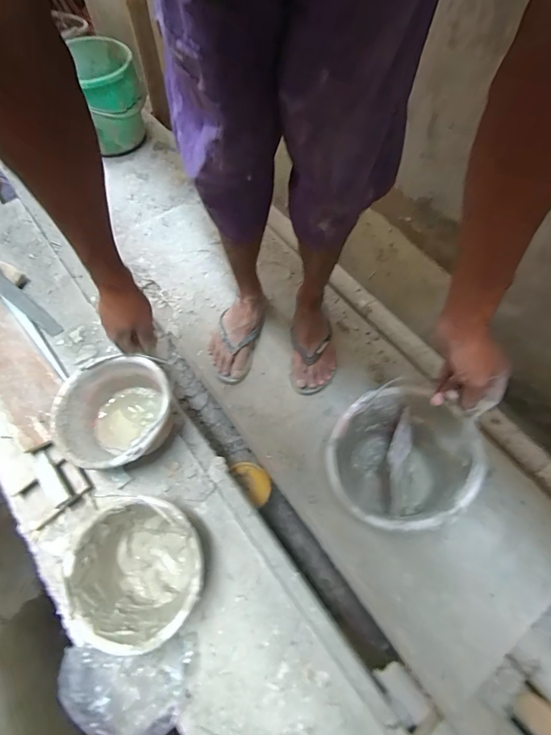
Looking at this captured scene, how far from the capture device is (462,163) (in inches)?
33.08

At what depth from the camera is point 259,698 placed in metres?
0.714

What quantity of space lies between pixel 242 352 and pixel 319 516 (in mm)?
375

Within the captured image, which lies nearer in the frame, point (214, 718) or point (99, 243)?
point (99, 243)

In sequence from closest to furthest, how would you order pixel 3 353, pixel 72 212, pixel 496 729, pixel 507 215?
pixel 507 215, pixel 72 212, pixel 496 729, pixel 3 353

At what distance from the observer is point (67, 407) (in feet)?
2.618

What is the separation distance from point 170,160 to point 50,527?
1058 mm

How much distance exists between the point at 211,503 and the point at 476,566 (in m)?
0.542

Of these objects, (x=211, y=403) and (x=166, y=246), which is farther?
(x=211, y=403)

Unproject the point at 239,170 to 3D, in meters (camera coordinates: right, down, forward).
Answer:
(-0.052, -0.291, 0.555)

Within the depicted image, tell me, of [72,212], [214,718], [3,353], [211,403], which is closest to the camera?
[72,212]

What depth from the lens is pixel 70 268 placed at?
1.119m

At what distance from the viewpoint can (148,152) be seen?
116.0cm

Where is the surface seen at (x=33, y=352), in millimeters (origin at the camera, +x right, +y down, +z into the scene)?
(-601, -37, 932)

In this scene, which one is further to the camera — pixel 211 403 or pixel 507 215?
pixel 211 403

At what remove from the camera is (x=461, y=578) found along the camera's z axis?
70.5 cm

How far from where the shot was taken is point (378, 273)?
1223mm

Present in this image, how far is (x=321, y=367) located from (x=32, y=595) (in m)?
0.829

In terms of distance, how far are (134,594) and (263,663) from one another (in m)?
0.292

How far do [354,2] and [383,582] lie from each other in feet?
2.687

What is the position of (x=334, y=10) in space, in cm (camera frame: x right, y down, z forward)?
(6.1, -36.8, 38.7)

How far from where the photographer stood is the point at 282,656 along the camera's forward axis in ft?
2.377

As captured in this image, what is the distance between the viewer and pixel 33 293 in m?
1.053
